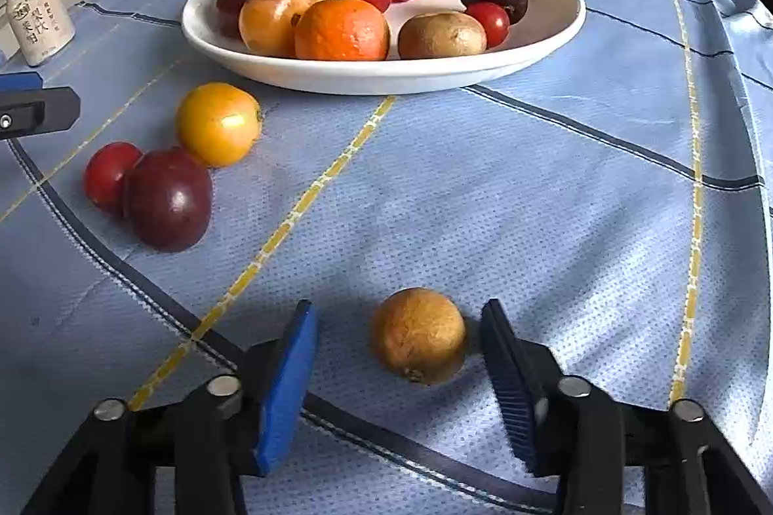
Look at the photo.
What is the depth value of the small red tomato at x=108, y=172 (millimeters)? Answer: Maybe 140 millimeters.
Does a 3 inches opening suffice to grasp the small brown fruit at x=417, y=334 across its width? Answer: Yes.
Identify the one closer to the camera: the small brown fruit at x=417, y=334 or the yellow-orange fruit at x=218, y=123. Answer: I'd say the small brown fruit.
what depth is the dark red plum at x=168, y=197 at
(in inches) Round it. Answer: 5 inches.
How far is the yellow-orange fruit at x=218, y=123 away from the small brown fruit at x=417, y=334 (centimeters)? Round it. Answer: Just about 11 centimeters.
